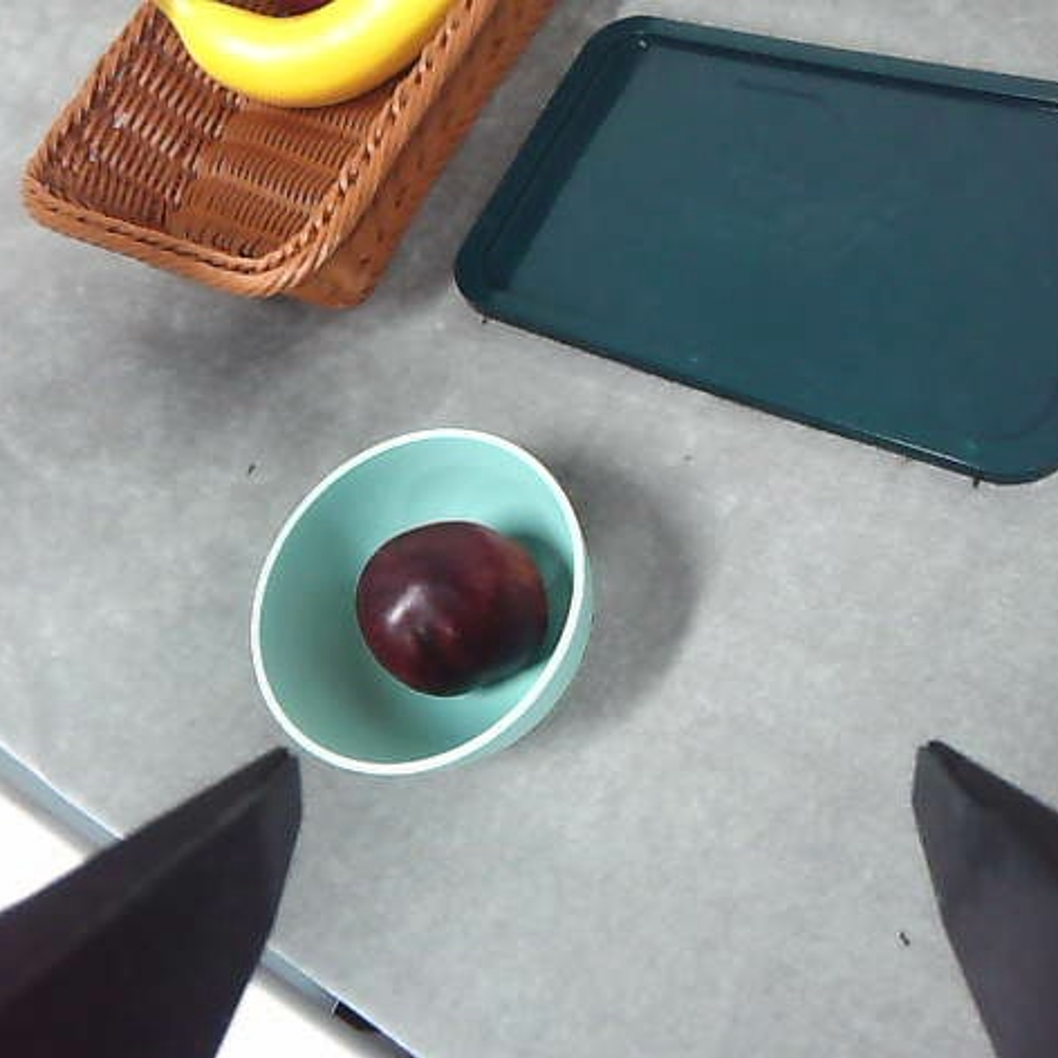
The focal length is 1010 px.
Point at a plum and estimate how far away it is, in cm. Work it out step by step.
Location: (451, 606)
Edge pixels: (363, 637), (538, 575)
Size in the image = √((538 − 363)² + (637 − 575)²) = 186 px
Actual size ≈ 6.2 cm
Depth = focal length × actual size ÷ size in the image = 1010 × 6.2 ÷ 186 = 33.7 cm
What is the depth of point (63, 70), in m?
0.607
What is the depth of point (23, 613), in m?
0.455
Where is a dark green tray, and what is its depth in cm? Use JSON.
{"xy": [899, 256], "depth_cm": 38.5}
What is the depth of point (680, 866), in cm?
32.9
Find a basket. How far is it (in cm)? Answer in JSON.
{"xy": [243, 196], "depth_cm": 50.3}
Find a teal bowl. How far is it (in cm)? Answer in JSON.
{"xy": [337, 704], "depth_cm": 34.5}
